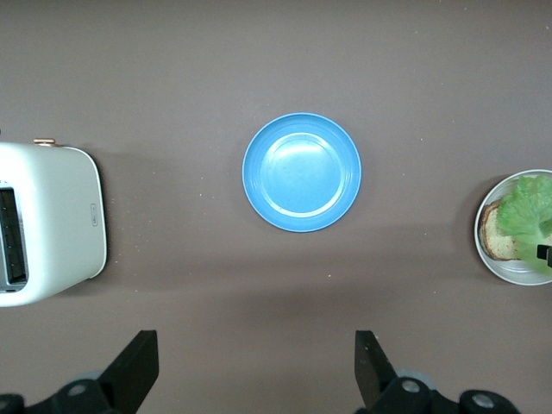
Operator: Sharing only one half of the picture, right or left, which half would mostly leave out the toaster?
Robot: Right.
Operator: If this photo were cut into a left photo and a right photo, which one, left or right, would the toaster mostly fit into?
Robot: Left.
